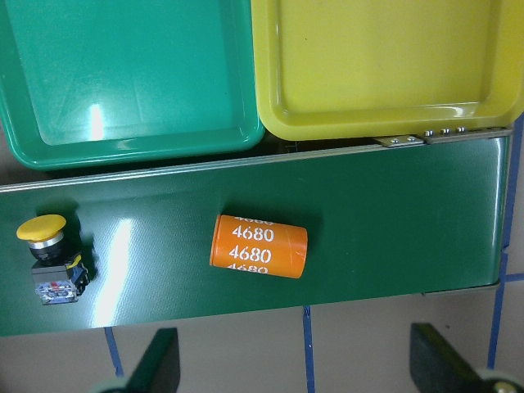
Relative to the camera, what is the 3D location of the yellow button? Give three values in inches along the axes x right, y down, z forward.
(-7.5, 1.1, 12.9)
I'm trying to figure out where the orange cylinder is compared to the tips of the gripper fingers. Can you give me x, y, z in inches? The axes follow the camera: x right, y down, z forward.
(-0.7, -0.6, 6.6)
